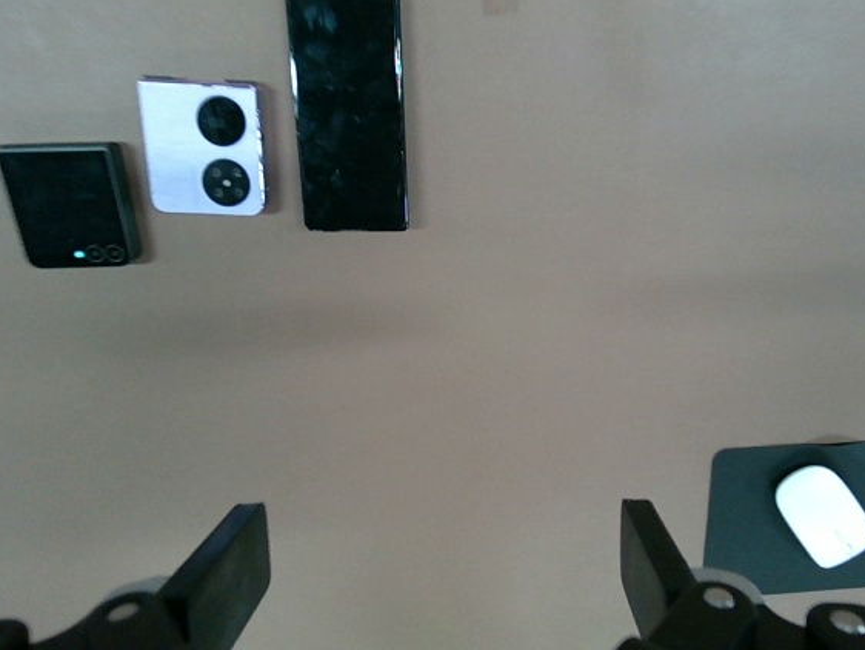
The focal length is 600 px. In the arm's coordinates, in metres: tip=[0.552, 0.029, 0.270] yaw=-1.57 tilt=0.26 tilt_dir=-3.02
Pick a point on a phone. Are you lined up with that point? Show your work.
Phone: pixel (345, 30)
Spot straight below the gripper: (456, 241)
Error right in the image ~ -0.066 m
Error up in the image ~ 0.143 m
Image right, in the arm's axes = (cos(yaw), sin(yaw)) = (cos(-1.57), sin(-1.57)) = (0.001, -1.000)
Image up, in the arm's axes = (-sin(yaw), cos(yaw)) = (1.000, 0.001)
Move = error right * image right + error up * image up = -0.066 * (0.001, -1.000) + 0.143 * (1.000, 0.001) = (0.143, 0.066) m
Goal = tip + move = (0.552, 0.029) + (0.143, 0.066) = (0.695, 0.095) m
Distance to move = sqrt(0.143**2 + 0.066**2) = 0.157 m
Lined up (within 0.02 m)? 0.157 >= 0.02, so no
